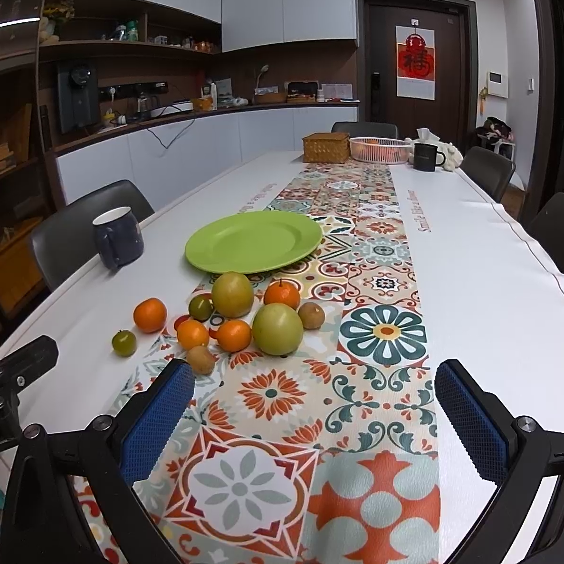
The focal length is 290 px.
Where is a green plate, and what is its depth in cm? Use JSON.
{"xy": [245, 243], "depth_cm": 47.5}
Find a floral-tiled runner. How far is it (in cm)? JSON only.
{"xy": [306, 455], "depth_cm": 18.9}
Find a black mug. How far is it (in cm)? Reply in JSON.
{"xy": [425, 153], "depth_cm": 93.0}
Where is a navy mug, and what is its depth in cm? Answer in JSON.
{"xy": [119, 239], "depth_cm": 41.2}
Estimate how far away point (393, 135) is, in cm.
138.5
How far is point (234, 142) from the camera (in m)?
1.96
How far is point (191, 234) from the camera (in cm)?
53.2
